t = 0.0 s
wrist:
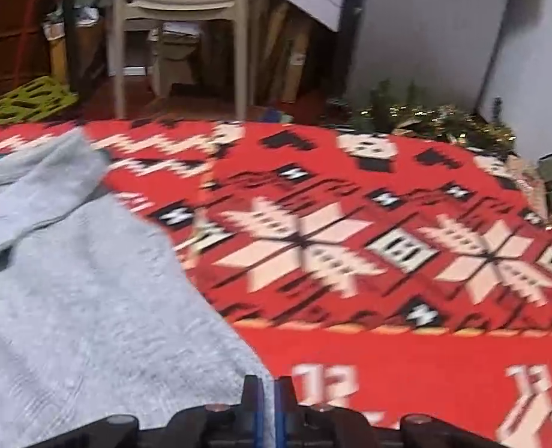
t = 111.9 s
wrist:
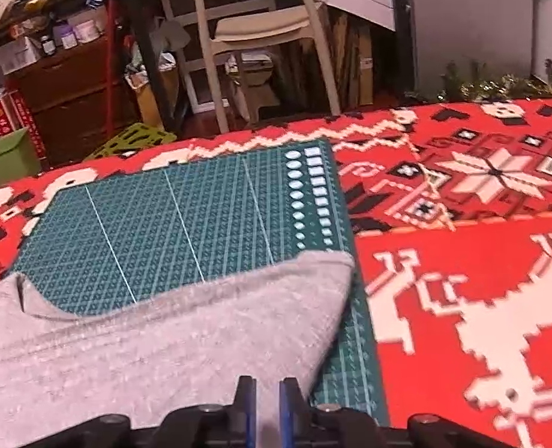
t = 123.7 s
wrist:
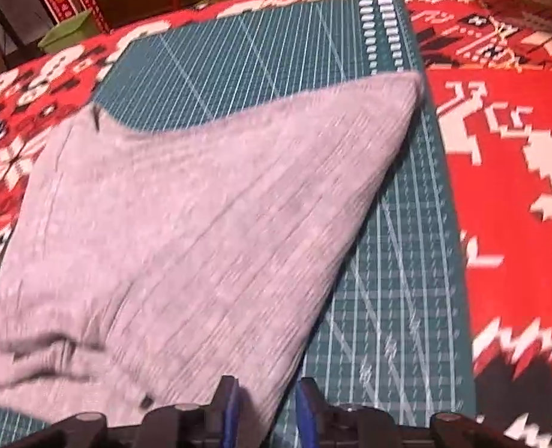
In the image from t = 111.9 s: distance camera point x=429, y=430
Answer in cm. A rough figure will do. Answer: around 8 centimetres
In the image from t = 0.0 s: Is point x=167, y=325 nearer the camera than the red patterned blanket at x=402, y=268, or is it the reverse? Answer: point x=167, y=325
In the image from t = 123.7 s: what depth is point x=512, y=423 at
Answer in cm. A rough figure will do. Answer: around 14 centimetres
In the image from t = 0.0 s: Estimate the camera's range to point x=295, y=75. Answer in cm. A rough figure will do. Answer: around 156 centimetres
